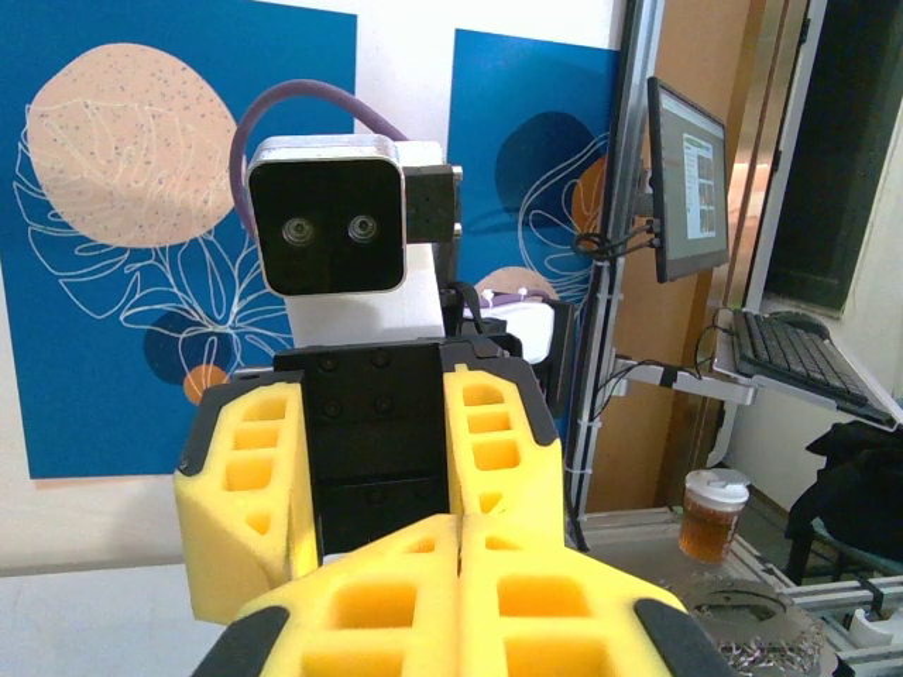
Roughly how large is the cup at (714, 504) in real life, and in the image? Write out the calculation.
Physical size: about 14.9 cm
Edges: (708, 563), (718, 471)
Size in the image = sqrt((718 - 708)^2 + (563 - 471)^2) = 93 px
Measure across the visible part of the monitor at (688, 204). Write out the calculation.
Physical size: about 22.1 cm
Edges: (684, 99), (692, 274)
Size in the image = sqrt((692 - 684)^2 + (274 - 99)^2) = 175 px
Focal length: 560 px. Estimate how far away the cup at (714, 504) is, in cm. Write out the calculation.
Depth = focal length * physical size / size in the image = 560 * 14.9 / 93 = 89.7 cm
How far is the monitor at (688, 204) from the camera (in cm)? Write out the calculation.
Depth = focal length * physical size / size in the image = 560 * 22.1 / 175 = 70.7 cm
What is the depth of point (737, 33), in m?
0.965
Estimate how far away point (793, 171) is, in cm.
242.2
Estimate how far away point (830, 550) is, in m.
1.684
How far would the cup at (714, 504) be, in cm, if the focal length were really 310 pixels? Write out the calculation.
Depth = focal length * physical size / size in the image = 310 * 14.9 / 93 = 49.7 cm
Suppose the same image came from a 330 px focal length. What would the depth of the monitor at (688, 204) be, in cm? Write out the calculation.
Depth = focal length * physical size / size in the image = 330 * 22.1 / 175 = 41.7 cm
